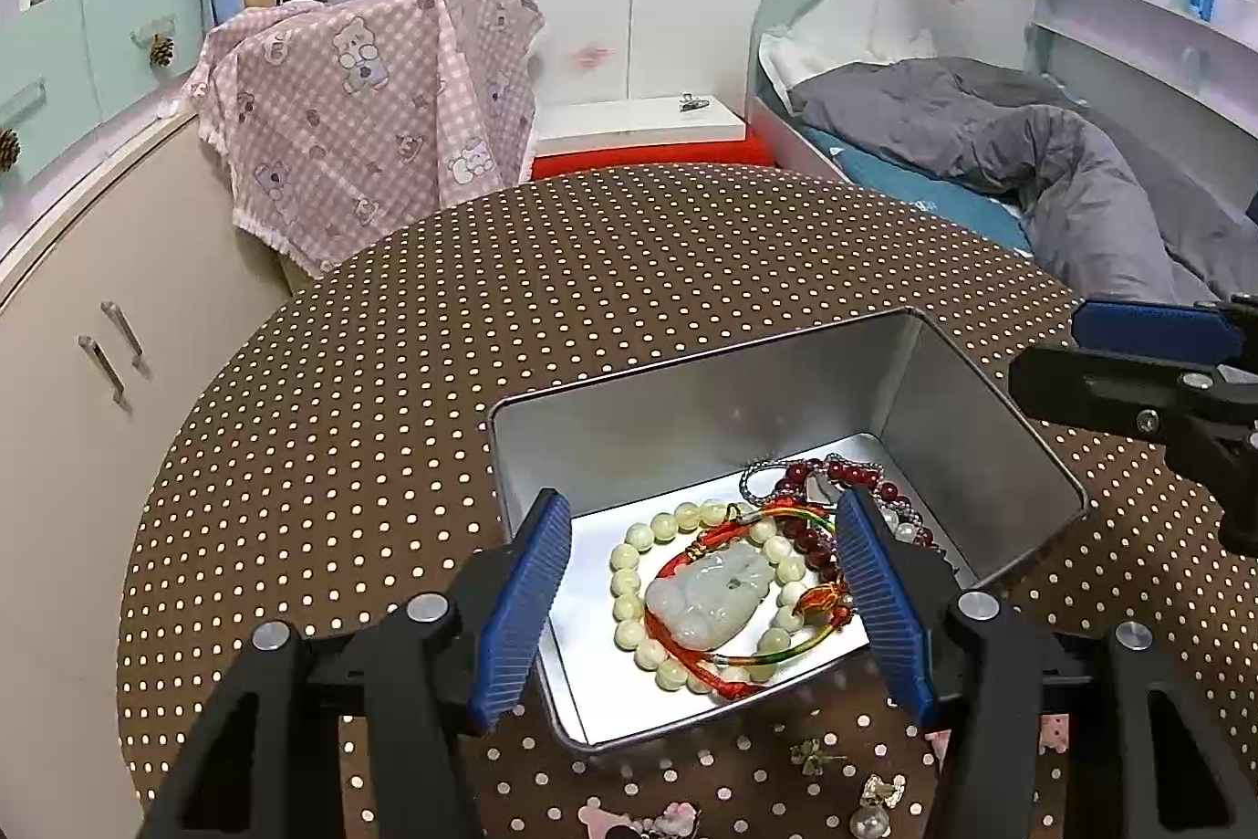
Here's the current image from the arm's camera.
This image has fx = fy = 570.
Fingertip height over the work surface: 5.8cm
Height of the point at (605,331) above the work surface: 0.0cm
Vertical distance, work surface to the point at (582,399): 6.1cm
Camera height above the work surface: 17.2cm
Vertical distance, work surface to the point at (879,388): 3.0cm
